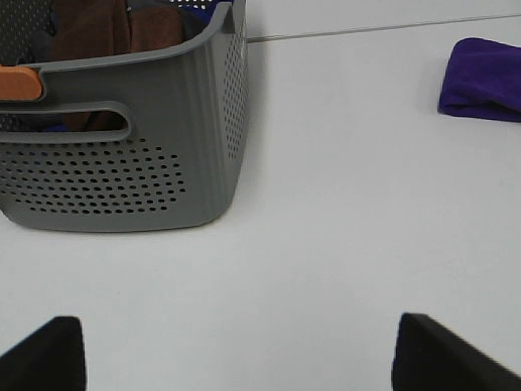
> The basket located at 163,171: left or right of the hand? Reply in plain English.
Measured against the claw, the basket lies left.
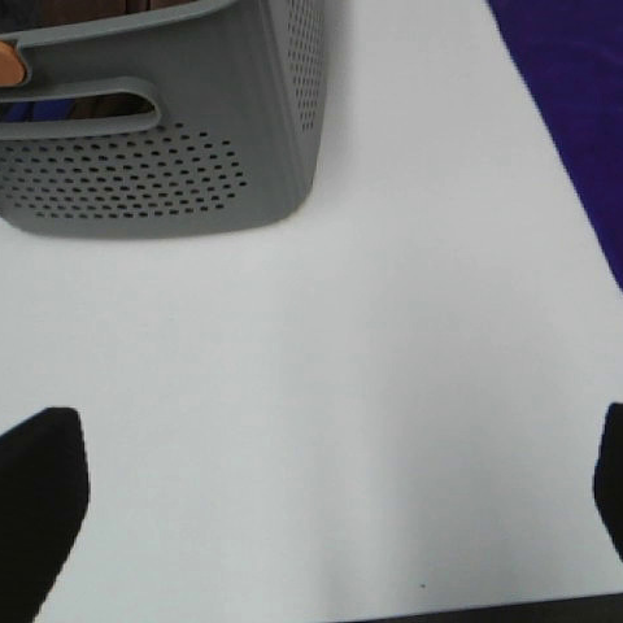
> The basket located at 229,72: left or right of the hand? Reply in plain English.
Measured against the claw, the basket lies left.
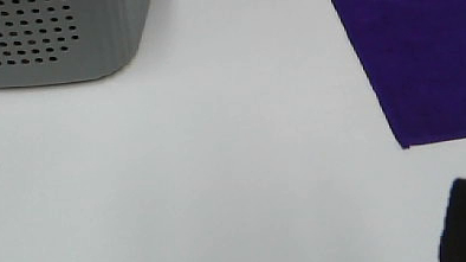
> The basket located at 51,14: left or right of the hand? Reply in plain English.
Measured against the claw, the basket lies left.
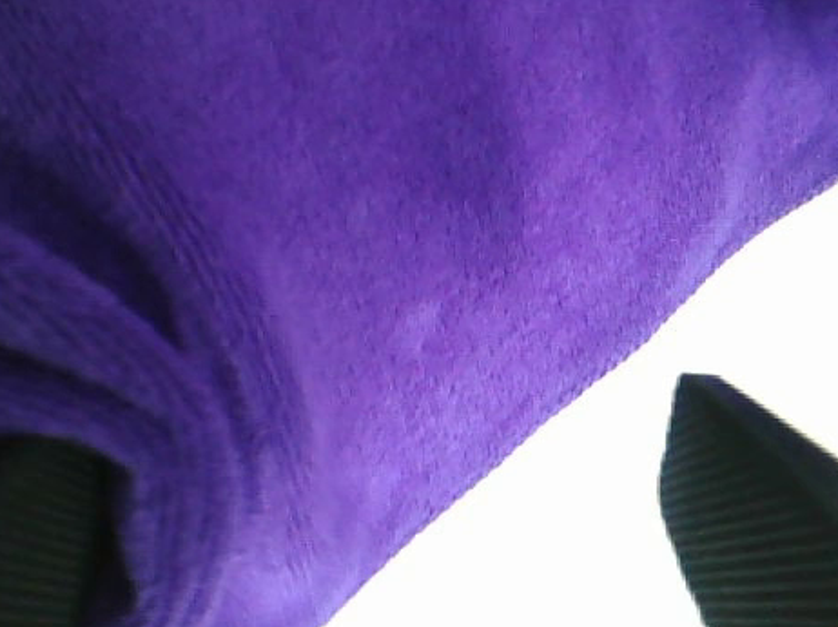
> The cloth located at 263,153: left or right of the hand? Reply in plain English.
Measured against the claw, the cloth located at 263,153 lies left.
